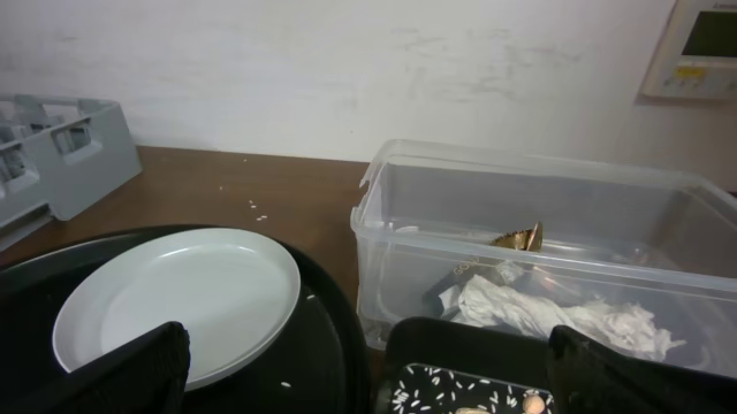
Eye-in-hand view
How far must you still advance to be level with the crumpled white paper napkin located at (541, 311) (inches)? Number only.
5.9
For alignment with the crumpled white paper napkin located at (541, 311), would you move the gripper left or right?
right
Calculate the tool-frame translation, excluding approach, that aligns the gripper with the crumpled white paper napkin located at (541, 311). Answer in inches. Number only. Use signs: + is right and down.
(5.2, 4.6)
